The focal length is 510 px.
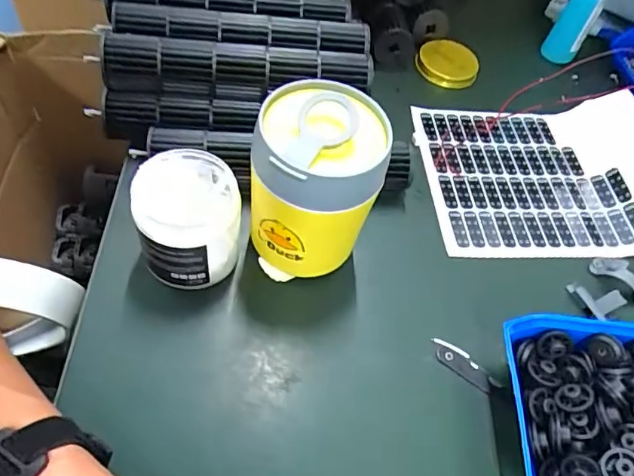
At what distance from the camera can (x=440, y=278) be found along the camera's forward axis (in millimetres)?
436

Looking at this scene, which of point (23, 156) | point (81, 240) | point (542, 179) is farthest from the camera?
point (81, 240)

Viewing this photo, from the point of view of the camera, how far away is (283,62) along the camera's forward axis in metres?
0.449

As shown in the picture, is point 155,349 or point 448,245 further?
point 448,245

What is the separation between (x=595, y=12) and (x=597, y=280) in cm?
36.0

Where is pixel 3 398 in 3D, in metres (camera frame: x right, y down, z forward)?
(-0.169, 0.087, 0.277)

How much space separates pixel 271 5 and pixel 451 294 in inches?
12.55

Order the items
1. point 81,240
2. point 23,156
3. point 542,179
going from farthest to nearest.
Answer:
point 81,240 → point 23,156 → point 542,179

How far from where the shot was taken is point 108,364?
369 millimetres

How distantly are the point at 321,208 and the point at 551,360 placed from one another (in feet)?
0.634

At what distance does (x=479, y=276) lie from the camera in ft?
1.459

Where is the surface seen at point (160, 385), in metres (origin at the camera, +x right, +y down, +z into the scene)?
(-0.111, 0.104, 0.363)

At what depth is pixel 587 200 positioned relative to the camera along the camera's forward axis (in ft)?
1.698

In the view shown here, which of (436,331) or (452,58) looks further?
(452,58)

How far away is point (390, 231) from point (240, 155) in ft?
0.482

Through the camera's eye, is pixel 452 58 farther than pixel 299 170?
Yes

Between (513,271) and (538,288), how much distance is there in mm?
26

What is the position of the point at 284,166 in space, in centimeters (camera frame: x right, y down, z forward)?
(-1.9, -4.3, 30.7)

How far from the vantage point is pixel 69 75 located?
0.924 metres

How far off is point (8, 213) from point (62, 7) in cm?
50.5

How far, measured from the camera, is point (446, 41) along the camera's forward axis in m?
0.597

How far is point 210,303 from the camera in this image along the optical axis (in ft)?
1.284

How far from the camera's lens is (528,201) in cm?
50.8
